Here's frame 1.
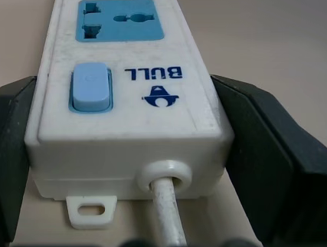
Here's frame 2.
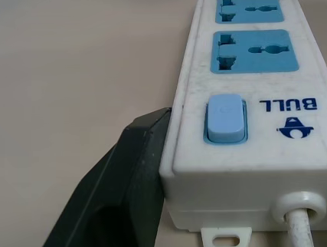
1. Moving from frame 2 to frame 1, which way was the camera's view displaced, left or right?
right
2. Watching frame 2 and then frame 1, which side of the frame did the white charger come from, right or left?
right
